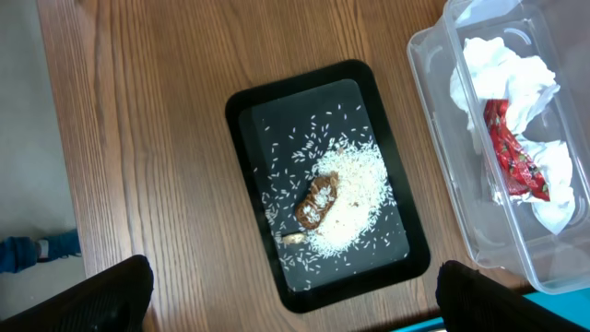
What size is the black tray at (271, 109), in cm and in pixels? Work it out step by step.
Actual span: about 28.7 cm
Edge pixels: (294, 77), (360, 293)
Span in pixels = sqrt((360 - 294)^2 + (293 - 77)^2) = 226 px
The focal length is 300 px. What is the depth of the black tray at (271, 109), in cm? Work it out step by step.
Depth = focal length * actual span / span in pixels = 300 * 28.7 / 226 = 38.1 cm
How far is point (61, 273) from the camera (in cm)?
116.9
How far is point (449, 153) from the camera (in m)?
0.395
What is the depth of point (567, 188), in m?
0.375
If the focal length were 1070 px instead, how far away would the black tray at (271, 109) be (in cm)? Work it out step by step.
Depth = focal length * actual span / span in pixels = 1070 * 28.7 / 226 = 135.9 cm
